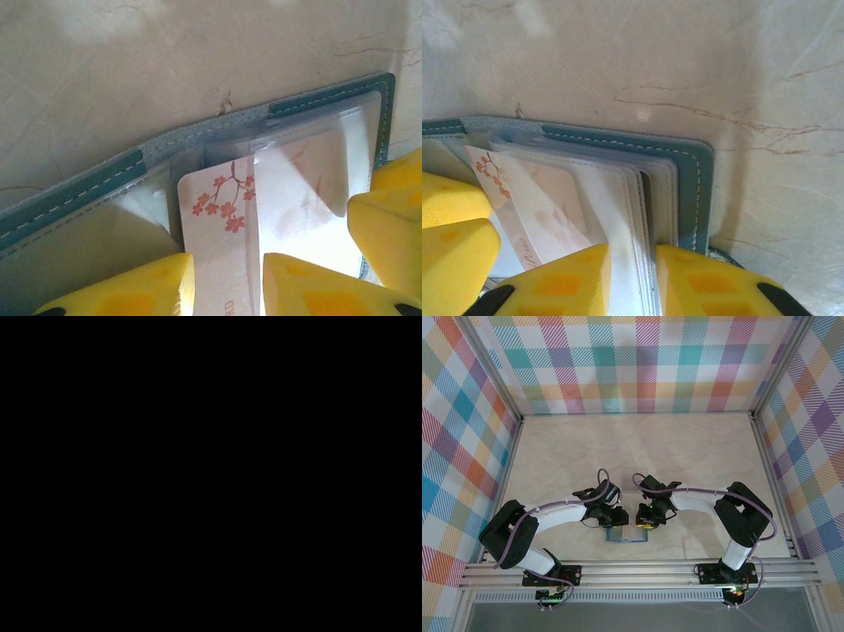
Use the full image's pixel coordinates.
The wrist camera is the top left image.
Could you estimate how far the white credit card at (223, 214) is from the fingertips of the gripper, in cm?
1.5 cm.
